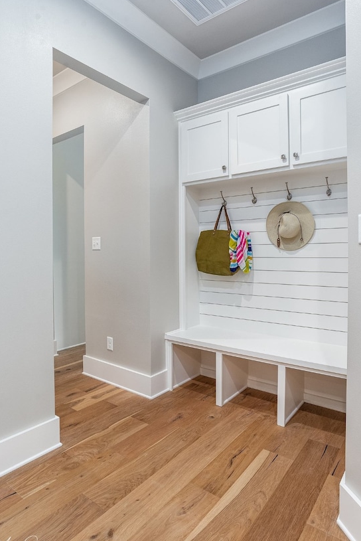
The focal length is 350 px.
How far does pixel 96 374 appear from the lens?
299 cm

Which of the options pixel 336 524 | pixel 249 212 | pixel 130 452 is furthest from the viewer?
pixel 249 212

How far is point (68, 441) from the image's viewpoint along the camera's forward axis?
204 cm

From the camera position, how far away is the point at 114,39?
2.22 m

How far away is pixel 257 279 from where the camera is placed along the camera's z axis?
271 centimetres

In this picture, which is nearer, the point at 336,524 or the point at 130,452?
the point at 336,524

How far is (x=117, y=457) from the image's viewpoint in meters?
1.89

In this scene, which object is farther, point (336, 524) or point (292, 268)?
point (292, 268)

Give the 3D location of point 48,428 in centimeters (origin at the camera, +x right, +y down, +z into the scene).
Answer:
(-72, 86, 193)

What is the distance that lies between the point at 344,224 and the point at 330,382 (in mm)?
1075

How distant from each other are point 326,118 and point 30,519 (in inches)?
98.8

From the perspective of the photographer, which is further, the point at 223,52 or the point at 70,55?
the point at 223,52

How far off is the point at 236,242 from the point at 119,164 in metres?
1.11

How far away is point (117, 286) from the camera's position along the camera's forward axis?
2.77 metres

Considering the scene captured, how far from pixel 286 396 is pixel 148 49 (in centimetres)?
260

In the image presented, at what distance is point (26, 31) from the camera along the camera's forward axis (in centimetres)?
174

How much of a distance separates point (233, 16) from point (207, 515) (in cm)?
295

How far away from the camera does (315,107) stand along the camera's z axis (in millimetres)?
2071

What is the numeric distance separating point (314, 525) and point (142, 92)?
2.63 metres

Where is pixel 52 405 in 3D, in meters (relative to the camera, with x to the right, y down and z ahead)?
(-0.72, 0.75, 1.97)

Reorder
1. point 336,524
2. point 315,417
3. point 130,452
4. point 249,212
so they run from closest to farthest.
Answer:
point 336,524 → point 130,452 → point 315,417 → point 249,212

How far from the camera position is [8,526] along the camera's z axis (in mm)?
1439

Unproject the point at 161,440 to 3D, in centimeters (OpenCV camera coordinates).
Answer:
(-11, 98, 205)
